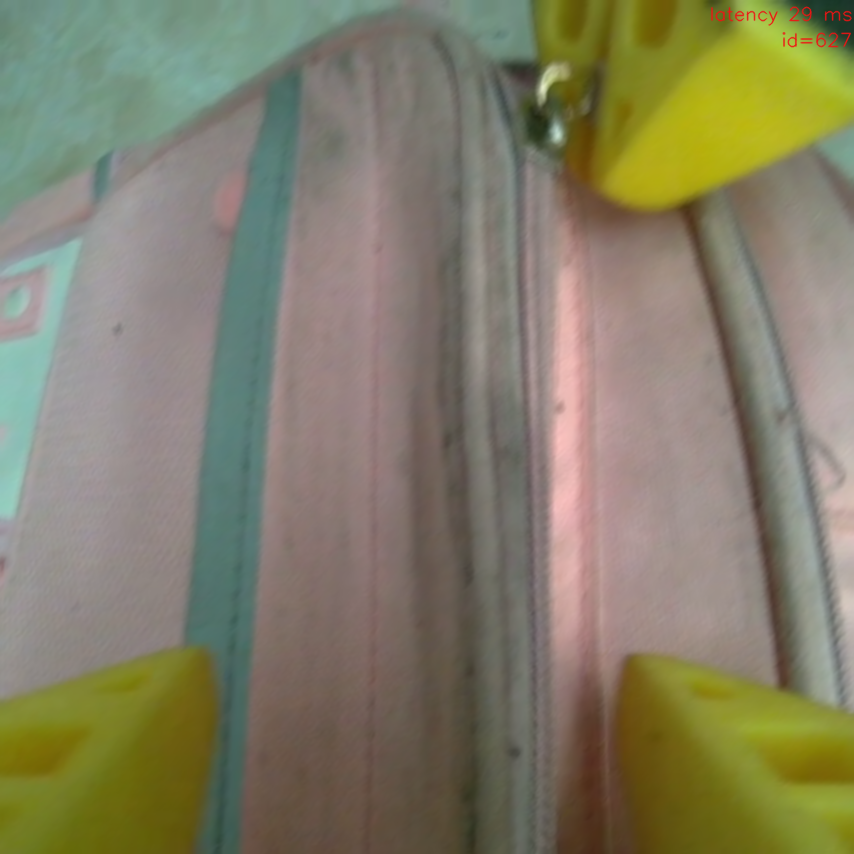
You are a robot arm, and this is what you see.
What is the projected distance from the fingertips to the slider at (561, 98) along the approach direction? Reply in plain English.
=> The approach depth from the fingertips to the slider at (561, 98) is about 6.4 centimeters.
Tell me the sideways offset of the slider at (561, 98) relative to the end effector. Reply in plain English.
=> The TCP must translate sideways to align with the slider at (561, 98), by 2.5 centimeters to the right.
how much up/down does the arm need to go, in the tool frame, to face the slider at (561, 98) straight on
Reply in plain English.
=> In end-effector coordinates, the vertical delta from the gripper's pointing axis to the slider at (561, 98) is 7.1 centimeters up.
